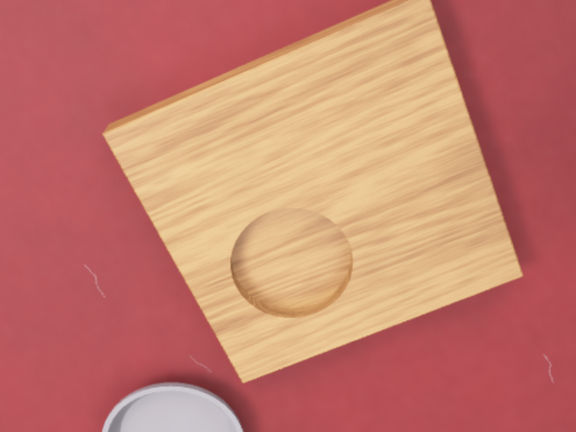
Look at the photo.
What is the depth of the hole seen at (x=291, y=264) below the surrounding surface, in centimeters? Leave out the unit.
0.7
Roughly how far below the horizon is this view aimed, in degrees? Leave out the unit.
67
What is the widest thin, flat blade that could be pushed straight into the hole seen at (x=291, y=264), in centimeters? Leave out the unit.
4.3
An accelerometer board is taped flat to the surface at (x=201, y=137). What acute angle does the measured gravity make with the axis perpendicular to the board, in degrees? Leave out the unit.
0
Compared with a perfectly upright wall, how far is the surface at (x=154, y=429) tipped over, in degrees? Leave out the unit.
90
